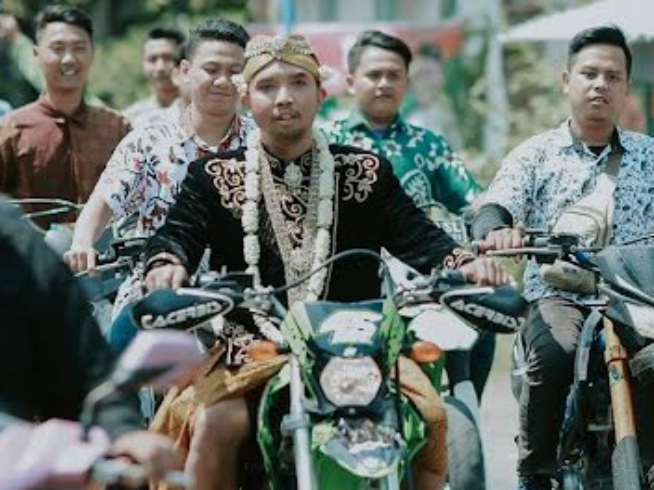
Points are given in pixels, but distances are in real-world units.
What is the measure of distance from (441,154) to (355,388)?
4273 millimetres

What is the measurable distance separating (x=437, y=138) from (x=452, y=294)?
4000 millimetres

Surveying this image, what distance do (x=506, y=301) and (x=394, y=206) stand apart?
756mm

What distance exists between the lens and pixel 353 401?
6762 mm

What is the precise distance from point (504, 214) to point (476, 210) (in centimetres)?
12

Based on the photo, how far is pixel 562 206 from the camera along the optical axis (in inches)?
360

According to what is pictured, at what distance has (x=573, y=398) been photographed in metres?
8.72

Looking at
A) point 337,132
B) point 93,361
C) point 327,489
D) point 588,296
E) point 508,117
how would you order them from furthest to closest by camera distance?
1. point 508,117
2. point 337,132
3. point 588,296
4. point 327,489
5. point 93,361

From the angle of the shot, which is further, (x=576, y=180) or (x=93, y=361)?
(x=576, y=180)

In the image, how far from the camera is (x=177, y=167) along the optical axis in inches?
374

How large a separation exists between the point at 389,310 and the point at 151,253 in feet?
2.71

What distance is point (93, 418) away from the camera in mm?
5007

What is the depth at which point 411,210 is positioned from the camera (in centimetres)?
767

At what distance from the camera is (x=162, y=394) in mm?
8576

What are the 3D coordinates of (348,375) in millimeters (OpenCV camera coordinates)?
(50, 309, 6776)

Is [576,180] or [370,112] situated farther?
[370,112]

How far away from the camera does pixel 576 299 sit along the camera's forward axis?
844 centimetres

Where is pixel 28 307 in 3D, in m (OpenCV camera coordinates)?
(-0.54, 0.11, 5.17)

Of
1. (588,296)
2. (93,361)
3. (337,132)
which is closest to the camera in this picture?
(93,361)

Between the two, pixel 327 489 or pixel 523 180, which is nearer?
pixel 327 489

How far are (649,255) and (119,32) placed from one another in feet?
112

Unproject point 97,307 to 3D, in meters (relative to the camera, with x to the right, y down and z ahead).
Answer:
(-0.82, 0.22, 10.22)

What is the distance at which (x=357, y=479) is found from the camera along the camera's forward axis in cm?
686
